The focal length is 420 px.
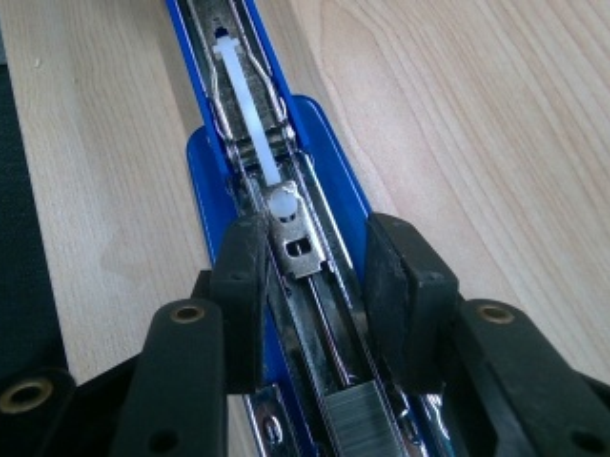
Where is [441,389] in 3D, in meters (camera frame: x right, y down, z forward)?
(0.025, 0.030, 0.079)

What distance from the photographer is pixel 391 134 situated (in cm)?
14.7

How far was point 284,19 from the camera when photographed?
0.527ft

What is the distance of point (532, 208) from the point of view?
0.14m

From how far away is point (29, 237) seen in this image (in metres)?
0.20

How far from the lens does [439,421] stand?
89 mm

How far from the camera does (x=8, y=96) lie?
0.21m

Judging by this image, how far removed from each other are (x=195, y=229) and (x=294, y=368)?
5.8 cm

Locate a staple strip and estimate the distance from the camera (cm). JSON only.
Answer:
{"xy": [363, 419], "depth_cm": 10.6}

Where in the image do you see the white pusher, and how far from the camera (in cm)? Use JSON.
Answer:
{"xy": [262, 143], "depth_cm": 11.2}

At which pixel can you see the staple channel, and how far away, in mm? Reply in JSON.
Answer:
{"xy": [328, 315], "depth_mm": 96}

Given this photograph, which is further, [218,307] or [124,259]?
[124,259]

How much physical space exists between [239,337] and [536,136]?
0.13m

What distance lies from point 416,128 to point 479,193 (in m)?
0.03

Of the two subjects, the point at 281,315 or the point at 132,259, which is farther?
the point at 132,259

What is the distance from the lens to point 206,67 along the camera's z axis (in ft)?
0.39

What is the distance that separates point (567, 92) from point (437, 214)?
0.07m

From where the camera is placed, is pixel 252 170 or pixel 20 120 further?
pixel 20 120

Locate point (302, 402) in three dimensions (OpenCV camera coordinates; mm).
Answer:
(-1, 47, 111)

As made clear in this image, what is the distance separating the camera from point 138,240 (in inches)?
5.50
